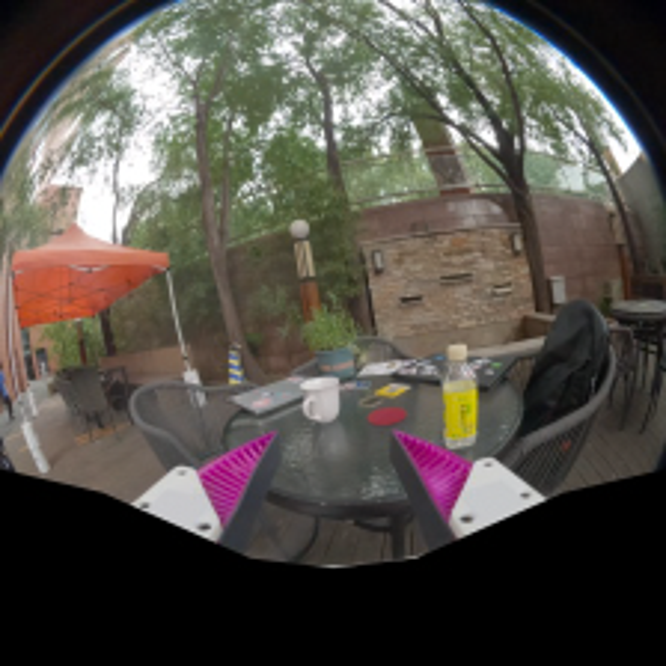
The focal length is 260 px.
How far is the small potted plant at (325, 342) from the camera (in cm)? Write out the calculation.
Actual size ~ 17.4 cm
Opposite edges: (303, 341), (350, 344)
Size in the image = sqrt((350 - 303)**2 + (344 - 341)**2) = 47 px
Distance from the camera = focal length * actual size / size in the image = 260 * 17.4 / 47 = 96.3 cm
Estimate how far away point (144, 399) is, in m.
0.755
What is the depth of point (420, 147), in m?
2.981
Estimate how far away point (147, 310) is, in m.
3.496
